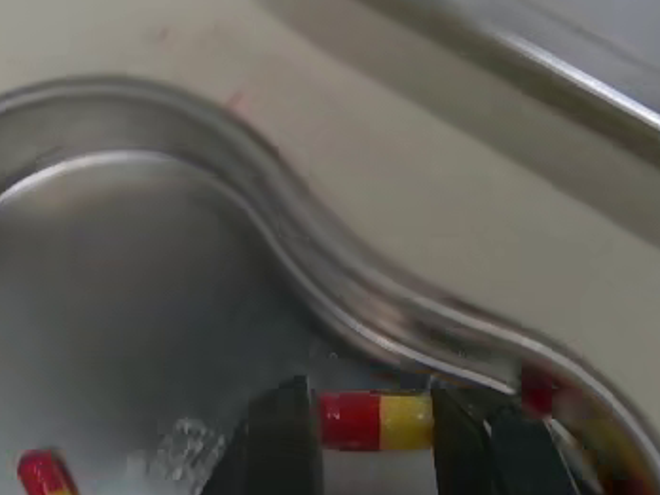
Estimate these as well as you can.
Can you tell how far the surface at (48, 423) is from the camera (inches)?
=> 6.1 inches
What's the z-distance of the surface at (401, 4) from the camera (inches)?
=> 7.4 inches
distance from camera to the surface at (44, 465) (inches)?
=> 5.9 inches
How much distance separates the camera from the surface at (71, 368) (inches)?
=> 6.3 inches
From where this photo was taken, how far away is the surface at (203, 201) (inches)?
=> 6.7 inches
Work out how far the surface at (148, 366) is from the camera's viewpoint. I need it in inches.
=> 6.2 inches
how far away is the surface at (554, 73) from the camera in this shot
I need it in inches.
=> 6.0 inches
